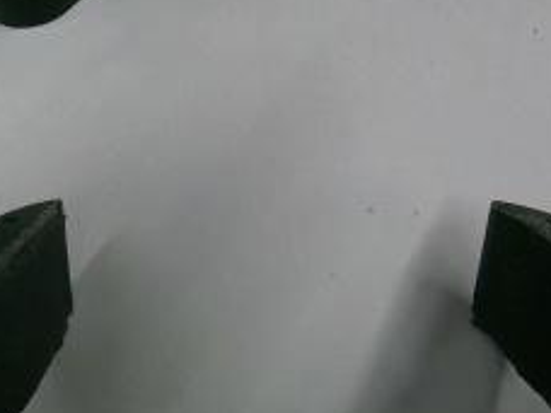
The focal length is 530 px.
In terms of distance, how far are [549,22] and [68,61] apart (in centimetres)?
13.1

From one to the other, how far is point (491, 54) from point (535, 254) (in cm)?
8.1

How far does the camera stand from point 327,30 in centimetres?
14.3

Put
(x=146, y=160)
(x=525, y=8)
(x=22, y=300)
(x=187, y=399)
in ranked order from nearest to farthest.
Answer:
(x=22, y=300) → (x=187, y=399) → (x=146, y=160) → (x=525, y=8)

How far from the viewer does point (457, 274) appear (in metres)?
0.115

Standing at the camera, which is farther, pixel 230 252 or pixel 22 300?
pixel 230 252

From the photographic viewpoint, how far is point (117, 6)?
0.464ft

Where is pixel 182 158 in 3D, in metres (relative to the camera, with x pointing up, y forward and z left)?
(0.011, 0.122, 0.022)

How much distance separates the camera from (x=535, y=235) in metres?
0.080

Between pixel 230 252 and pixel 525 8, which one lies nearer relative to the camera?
pixel 230 252

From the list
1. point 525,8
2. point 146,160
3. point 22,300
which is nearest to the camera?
point 22,300

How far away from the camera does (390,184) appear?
124 mm

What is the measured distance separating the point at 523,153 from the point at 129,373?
103 millimetres

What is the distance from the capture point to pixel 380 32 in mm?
144

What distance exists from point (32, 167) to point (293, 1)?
8.4cm

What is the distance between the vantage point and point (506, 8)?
151 millimetres

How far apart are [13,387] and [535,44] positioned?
0.483 ft

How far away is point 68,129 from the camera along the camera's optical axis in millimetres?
123

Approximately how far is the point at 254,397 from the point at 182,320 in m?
0.021

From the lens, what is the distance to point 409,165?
12.6 centimetres

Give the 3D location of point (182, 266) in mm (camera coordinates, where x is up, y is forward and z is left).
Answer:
(-13, 110, 20)

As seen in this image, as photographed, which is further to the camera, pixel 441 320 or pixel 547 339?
pixel 441 320

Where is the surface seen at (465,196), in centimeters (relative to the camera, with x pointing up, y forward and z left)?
(0.2, 12.4, -4.3)
